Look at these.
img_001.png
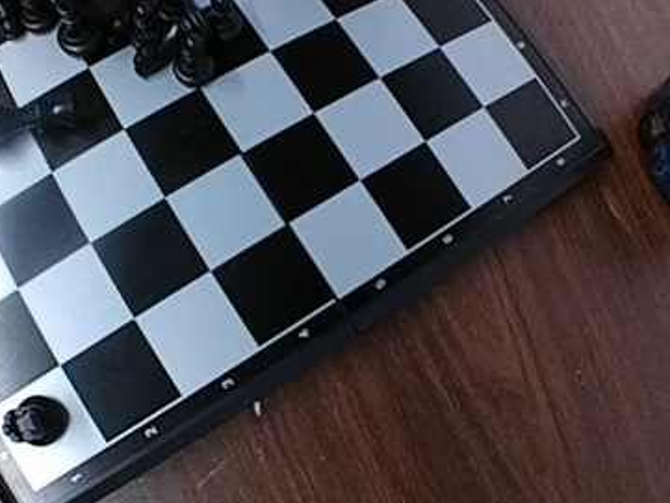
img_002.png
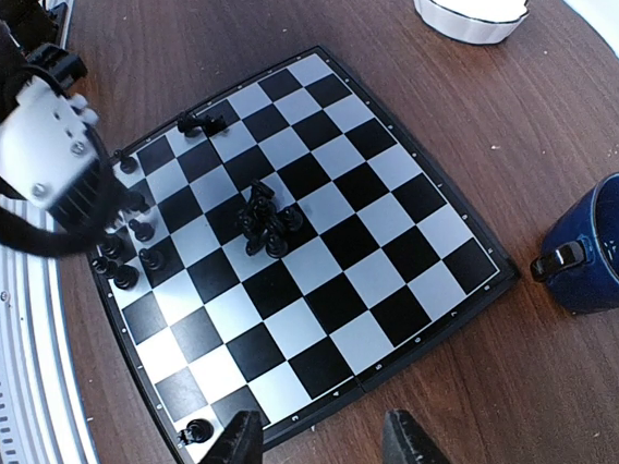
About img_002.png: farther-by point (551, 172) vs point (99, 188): 0.15 m
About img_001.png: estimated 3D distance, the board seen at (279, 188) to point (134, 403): 0.09 m
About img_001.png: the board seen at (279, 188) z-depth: 0.23 m
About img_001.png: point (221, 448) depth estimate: 0.22 m
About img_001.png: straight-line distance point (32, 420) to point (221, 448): 0.07 m
